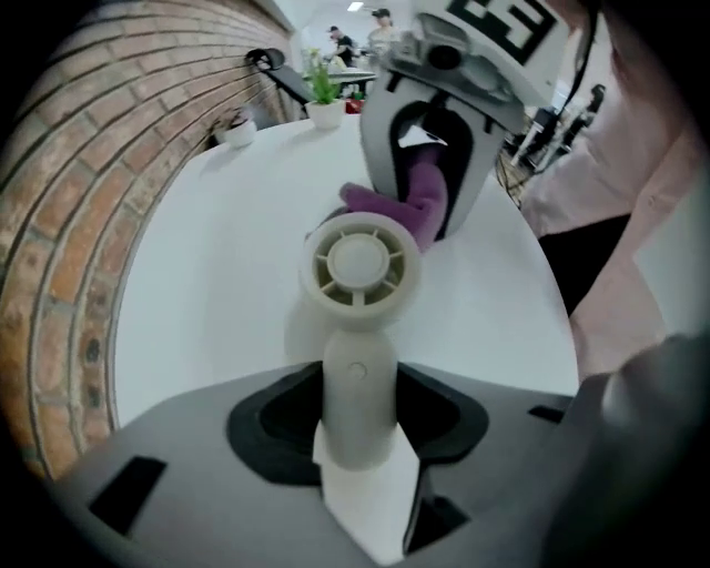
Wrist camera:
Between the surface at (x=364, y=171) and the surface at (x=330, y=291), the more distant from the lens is the surface at (x=364, y=171).
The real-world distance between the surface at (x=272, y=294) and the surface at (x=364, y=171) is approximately 177 mm.
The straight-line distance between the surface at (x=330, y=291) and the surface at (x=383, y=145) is 98 mm.
